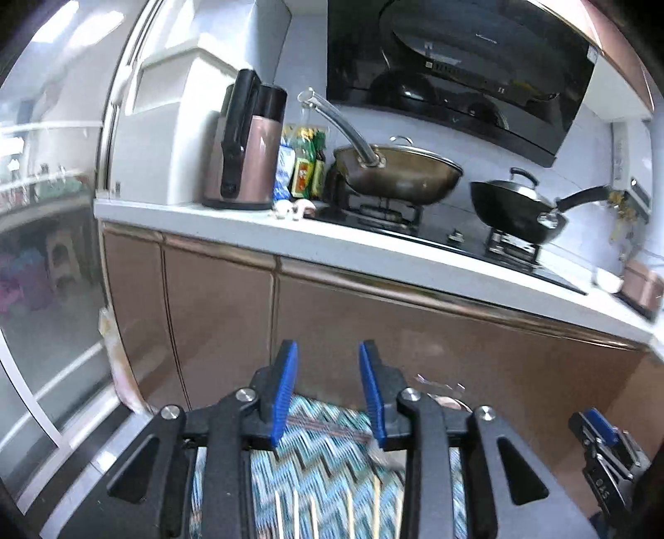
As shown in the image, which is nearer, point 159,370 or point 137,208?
point 137,208

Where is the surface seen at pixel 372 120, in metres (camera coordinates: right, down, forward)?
(0.159, -0.572, 0.777)

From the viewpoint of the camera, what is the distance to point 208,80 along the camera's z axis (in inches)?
14.36

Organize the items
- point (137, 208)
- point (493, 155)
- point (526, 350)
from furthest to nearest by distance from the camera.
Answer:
point (493, 155) → point (137, 208) → point (526, 350)

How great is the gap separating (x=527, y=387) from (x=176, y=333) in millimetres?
805

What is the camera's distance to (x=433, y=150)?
30.45 inches

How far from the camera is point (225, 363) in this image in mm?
503

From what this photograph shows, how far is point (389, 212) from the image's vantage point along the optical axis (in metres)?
0.64

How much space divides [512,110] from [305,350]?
3.180 ft

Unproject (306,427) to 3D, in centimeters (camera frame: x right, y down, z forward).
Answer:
(-4.1, 27.5, 41.4)

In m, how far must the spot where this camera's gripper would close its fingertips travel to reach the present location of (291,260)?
0.27

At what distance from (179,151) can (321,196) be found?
1.735 feet

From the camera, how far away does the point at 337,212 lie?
0.59m

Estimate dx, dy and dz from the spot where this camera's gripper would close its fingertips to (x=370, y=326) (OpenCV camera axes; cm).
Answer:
(6.8, 4.2, 27.2)

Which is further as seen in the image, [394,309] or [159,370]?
[159,370]

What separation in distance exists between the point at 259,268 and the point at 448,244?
0.35m

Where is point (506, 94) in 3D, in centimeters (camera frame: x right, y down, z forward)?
(55.1, -57.1, 48.1)

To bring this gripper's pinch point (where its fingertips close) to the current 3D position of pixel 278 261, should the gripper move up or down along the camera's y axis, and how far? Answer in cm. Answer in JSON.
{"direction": "up", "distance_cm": 6.3}

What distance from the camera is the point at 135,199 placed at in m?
0.41

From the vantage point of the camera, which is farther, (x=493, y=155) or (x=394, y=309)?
(x=493, y=155)

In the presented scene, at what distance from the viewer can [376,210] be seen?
65.4 cm

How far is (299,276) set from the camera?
1.298 feet

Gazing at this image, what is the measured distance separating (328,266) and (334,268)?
0.033 feet

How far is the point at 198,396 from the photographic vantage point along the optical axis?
0.58 meters

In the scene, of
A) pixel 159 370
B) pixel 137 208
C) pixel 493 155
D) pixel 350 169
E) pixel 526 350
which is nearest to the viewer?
pixel 526 350

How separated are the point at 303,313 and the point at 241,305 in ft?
0.38

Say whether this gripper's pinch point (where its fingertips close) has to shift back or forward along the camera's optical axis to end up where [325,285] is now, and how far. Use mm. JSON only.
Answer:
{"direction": "forward", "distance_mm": 261}
